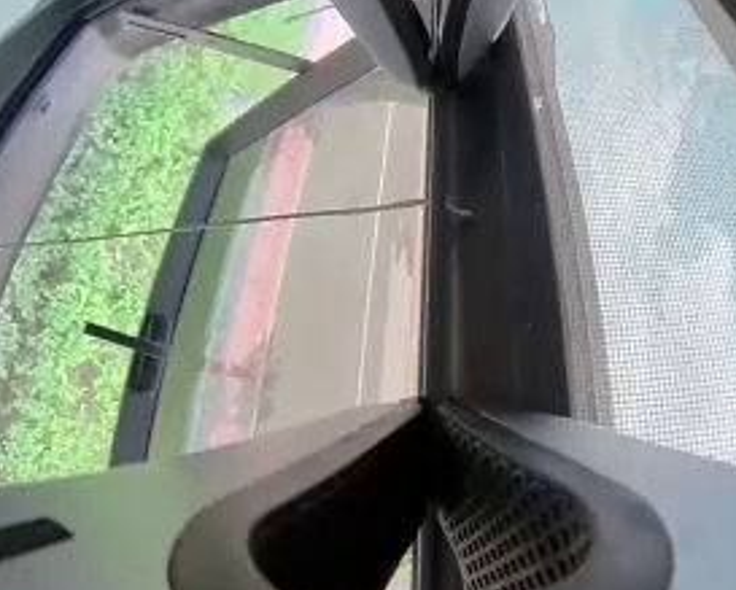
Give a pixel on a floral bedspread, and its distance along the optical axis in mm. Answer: not in frame
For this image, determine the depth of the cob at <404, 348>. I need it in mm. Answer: not visible
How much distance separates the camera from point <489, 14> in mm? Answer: 116 mm
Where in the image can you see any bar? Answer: <489, 235>
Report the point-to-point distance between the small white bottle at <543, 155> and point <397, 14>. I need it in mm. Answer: can't see any small white bottle
